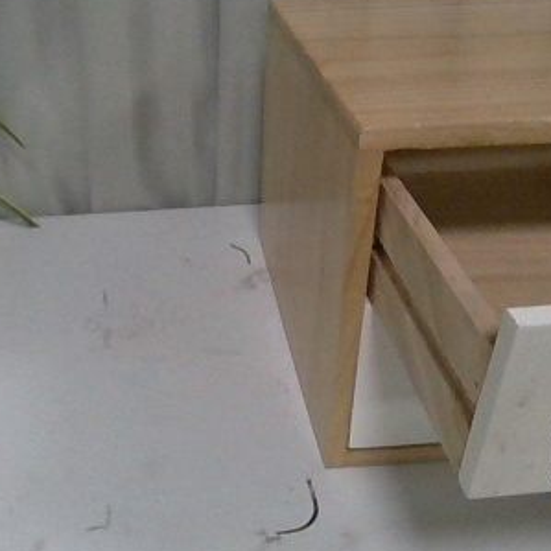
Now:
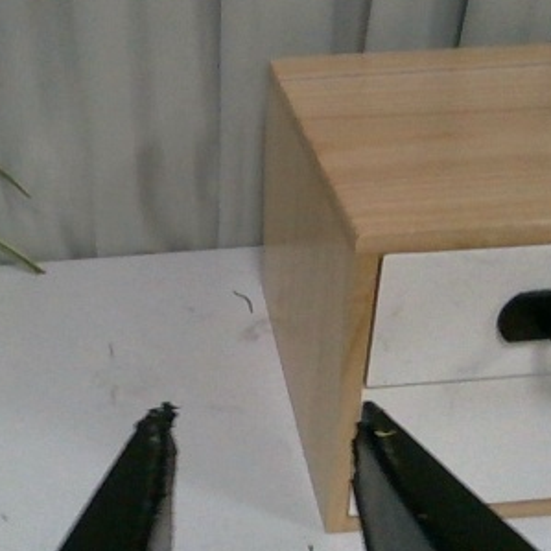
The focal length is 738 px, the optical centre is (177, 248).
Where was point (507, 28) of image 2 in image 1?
out of view
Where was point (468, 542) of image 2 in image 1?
on the gripper
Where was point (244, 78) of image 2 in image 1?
[243, 23]
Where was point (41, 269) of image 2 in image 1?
[35, 223]
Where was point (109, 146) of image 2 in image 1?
[106, 94]
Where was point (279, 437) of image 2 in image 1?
[276, 379]
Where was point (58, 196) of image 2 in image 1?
[53, 147]
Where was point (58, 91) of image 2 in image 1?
[54, 36]
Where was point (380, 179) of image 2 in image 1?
[384, 86]
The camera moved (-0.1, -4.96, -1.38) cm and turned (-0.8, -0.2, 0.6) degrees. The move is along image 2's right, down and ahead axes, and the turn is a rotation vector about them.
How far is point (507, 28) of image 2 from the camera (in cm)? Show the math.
In image 1: out of view, so can't triangulate
Depth ≈ 58.1 cm
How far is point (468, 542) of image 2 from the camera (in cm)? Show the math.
In image 1: it moves with the camera, so can't triangulate
Depth ≈ 7.2 cm
